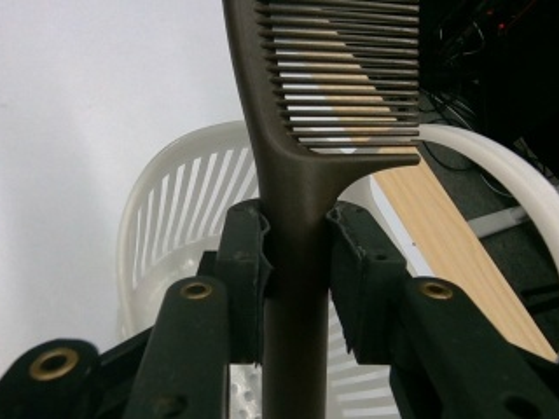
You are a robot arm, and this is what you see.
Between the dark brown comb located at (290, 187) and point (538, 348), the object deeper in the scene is point (538, 348).
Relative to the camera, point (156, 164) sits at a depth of 11.4 centimetres.
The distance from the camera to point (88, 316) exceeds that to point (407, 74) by 8.3 centimetres.
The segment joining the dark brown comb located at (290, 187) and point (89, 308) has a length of 13.5 centimetres.
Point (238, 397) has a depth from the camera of 17.1 centimetres.
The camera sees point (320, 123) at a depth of 8.2 centimetres.
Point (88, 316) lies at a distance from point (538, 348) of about 32.1 centimetres.
